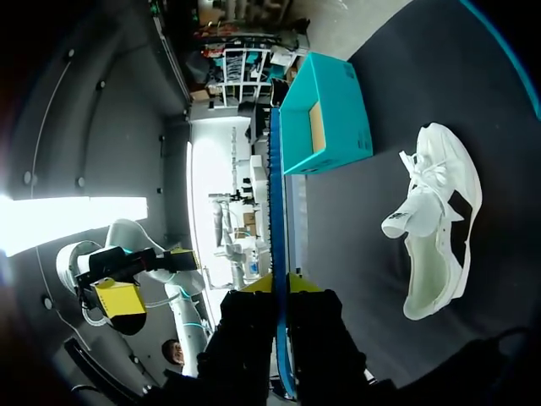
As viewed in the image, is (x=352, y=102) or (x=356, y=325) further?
(x=356, y=325)

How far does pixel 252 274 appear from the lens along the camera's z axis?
4373 millimetres

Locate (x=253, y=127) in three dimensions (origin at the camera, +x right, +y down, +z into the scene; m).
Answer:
(-0.617, -1.731, 3.483)

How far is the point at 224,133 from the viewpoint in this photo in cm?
423.2

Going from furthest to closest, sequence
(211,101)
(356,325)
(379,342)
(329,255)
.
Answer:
(211,101) → (329,255) → (356,325) → (379,342)

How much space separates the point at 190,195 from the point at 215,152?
4.301 ft

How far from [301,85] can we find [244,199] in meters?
1.299

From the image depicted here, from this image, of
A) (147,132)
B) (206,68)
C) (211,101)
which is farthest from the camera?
(211,101)

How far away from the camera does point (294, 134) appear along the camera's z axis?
0.700m

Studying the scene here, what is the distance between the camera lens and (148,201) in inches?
131.26

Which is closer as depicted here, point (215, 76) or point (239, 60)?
point (239, 60)

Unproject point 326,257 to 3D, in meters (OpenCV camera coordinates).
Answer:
(0.180, 0.198, 0.683)

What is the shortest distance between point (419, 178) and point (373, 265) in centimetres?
29.8

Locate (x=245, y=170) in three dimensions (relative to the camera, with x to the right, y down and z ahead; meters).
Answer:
(-0.858, -0.893, 4.053)

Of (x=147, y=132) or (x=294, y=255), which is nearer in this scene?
(x=294, y=255)

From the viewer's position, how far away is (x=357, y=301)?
467 millimetres

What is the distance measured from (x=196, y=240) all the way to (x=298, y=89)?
470.2cm

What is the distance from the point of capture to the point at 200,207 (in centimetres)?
431.2

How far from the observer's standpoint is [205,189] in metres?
4.274

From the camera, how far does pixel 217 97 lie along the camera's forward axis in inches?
158.48

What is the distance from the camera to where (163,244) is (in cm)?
397.1

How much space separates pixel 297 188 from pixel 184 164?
4.263 metres

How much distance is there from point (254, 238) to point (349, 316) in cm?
401.2
